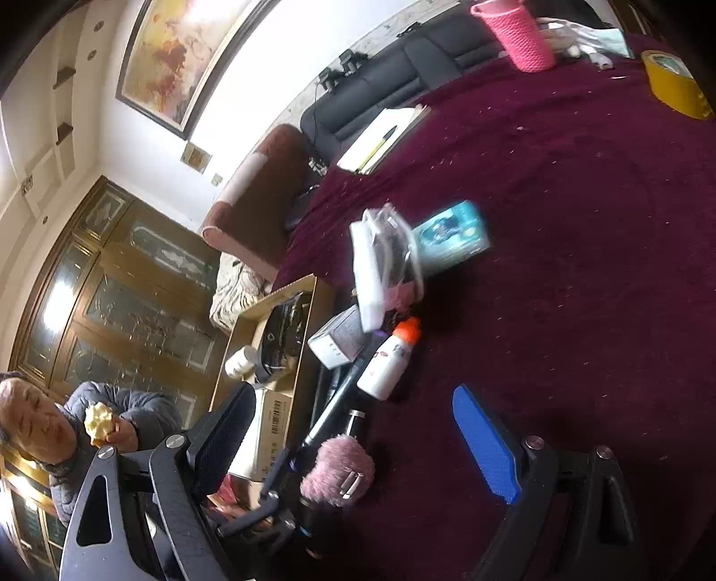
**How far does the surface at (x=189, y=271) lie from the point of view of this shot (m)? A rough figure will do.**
2.89 metres

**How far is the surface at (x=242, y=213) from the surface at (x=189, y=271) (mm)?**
2136 millimetres

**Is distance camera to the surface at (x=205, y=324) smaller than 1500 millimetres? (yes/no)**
no

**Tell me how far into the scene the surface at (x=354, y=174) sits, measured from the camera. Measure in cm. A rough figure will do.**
49 centimetres

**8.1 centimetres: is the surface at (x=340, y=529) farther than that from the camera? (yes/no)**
yes

